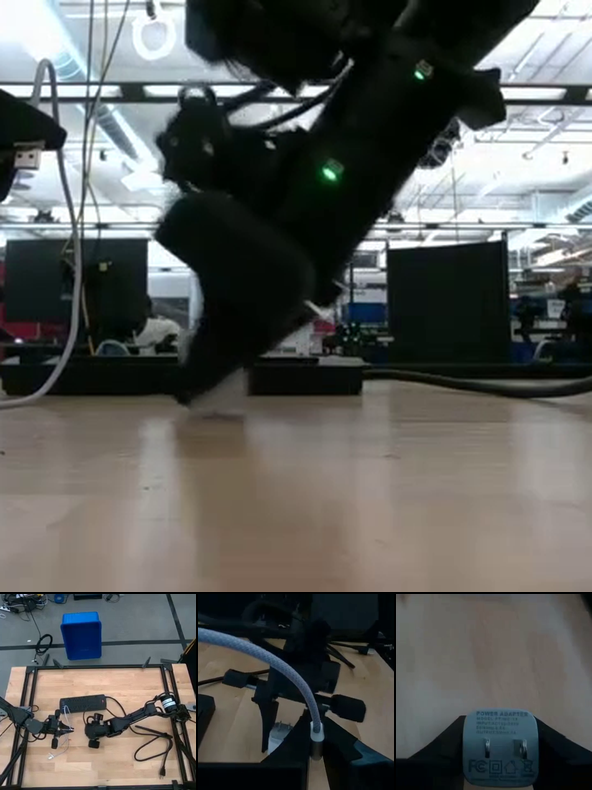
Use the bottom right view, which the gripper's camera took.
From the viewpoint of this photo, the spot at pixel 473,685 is 0.13 meters away.
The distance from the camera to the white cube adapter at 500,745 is 0.08 meters.
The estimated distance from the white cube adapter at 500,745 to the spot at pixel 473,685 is 0.06 meters.
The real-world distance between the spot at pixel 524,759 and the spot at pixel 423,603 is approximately 0.14 meters.
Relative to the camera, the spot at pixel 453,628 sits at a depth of 0.14 meters.
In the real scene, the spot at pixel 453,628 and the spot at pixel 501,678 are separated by 0.06 meters, point to point.
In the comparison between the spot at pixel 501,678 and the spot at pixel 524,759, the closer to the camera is the spot at pixel 524,759.
